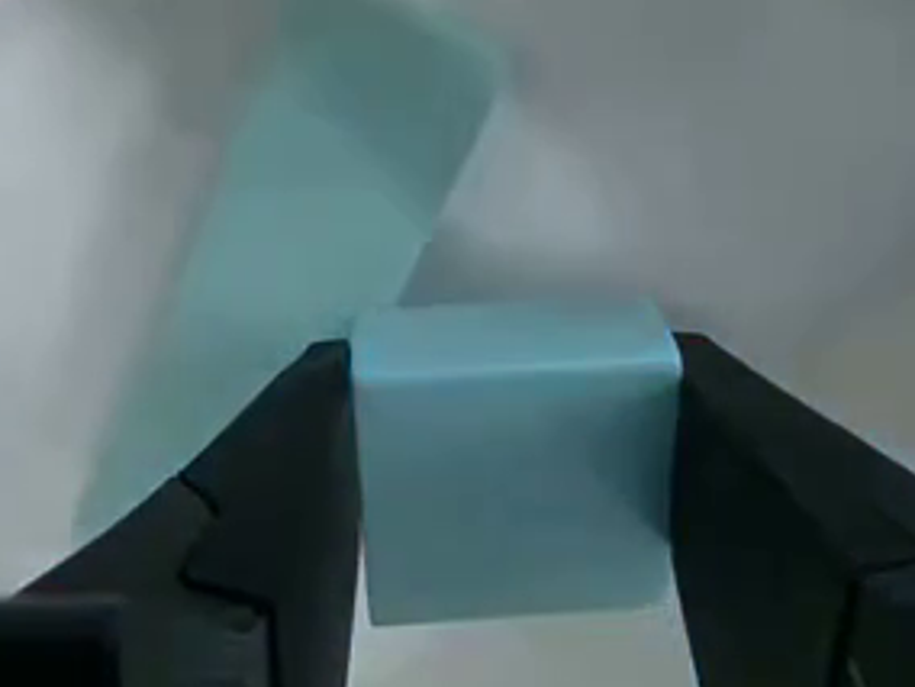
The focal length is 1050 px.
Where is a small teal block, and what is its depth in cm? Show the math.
Pixel: (513, 395)
Edges: (511, 305), (532, 611)
Apparent span = √((532 - 511)² + (611 - 305)²) = 307 px
Actual span ≈ 3.0 cm
Distance from the camera = focal length · actual span / apparent span = 1050 · 3.0 / 307 = 10.3 cm
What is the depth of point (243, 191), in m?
0.141
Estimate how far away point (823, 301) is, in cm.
17.1
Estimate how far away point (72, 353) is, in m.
0.161
